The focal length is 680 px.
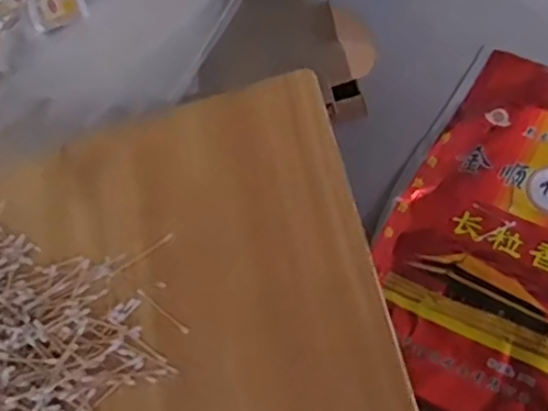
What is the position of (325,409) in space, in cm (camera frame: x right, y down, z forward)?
(4.4, 16.9, 56.7)

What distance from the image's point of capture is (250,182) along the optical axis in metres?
0.69

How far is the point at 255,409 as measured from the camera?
22.98 inches

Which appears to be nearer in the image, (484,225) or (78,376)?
(78,376)

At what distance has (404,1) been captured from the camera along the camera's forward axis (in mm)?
1538

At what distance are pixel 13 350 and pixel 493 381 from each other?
0.71 meters

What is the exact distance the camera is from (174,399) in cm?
60.9

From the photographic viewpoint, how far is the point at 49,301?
27.08 inches

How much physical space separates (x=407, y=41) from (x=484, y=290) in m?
0.72

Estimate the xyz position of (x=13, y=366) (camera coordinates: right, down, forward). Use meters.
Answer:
(-0.222, 0.138, 0.624)

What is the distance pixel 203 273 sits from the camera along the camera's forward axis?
26.18 inches

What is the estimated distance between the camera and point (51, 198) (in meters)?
0.73

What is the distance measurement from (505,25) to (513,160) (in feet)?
1.30

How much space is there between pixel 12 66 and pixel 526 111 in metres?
0.89

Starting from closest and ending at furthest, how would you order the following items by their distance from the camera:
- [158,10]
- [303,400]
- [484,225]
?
[303,400] → [158,10] → [484,225]

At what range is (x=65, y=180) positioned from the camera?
0.74 meters

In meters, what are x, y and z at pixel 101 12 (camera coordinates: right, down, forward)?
(-0.238, -0.270, 0.980)

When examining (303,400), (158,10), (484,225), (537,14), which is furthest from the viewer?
(537,14)

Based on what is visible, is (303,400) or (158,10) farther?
(158,10)

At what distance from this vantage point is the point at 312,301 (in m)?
0.62

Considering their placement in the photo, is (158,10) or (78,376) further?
(158,10)

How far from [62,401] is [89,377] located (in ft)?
0.09

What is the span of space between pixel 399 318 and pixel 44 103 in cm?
64.6
